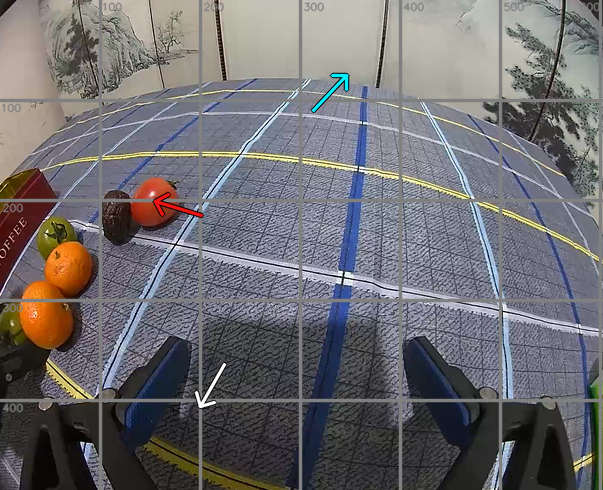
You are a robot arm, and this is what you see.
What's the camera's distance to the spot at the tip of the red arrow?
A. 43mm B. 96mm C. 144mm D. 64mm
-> C. 144mm
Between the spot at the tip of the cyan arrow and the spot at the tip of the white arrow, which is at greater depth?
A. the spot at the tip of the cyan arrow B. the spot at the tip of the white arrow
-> A. the spot at the tip of the cyan arrow
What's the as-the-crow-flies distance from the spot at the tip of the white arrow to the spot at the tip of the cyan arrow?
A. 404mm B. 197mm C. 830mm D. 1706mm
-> C. 830mm
